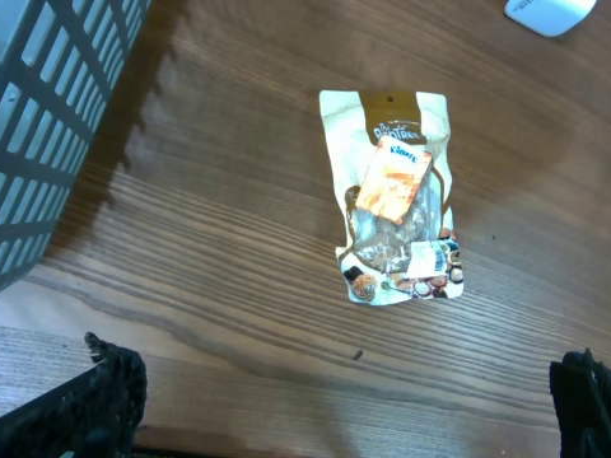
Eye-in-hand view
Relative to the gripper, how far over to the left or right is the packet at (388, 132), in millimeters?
Right: 38 mm
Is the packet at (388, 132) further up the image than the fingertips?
Yes
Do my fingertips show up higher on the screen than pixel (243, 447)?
Yes
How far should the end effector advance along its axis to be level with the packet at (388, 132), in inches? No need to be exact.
14 in
